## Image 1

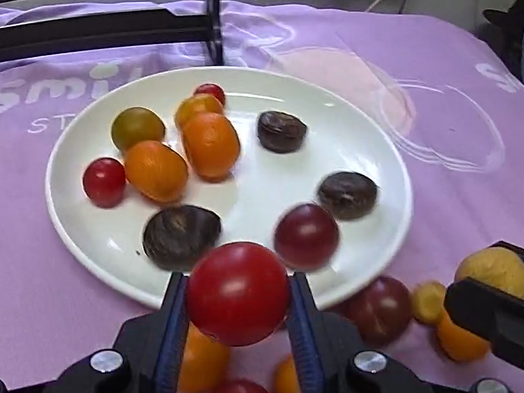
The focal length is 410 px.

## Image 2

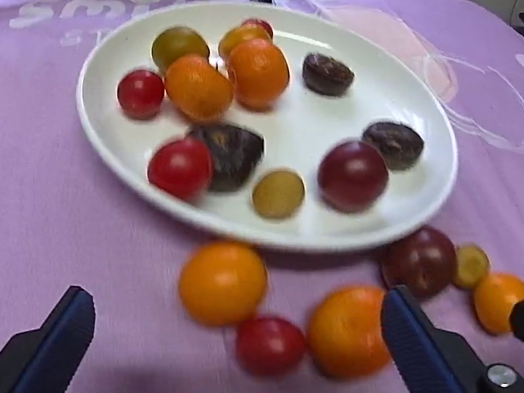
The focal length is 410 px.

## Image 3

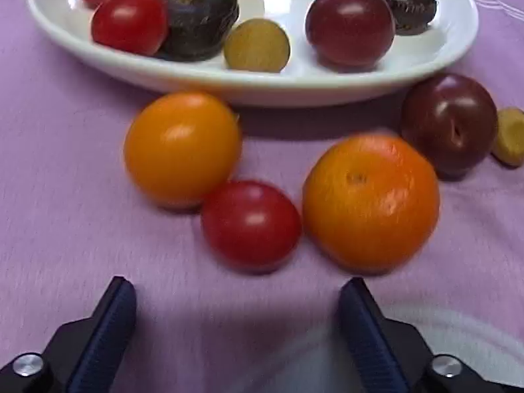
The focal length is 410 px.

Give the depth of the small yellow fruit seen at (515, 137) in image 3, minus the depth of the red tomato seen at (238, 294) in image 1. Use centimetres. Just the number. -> 4.6
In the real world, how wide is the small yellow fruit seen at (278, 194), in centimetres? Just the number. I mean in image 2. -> 2.9
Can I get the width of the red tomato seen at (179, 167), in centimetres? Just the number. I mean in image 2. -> 2.9
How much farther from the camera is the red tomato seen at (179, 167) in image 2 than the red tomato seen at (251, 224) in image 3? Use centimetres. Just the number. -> 7.1
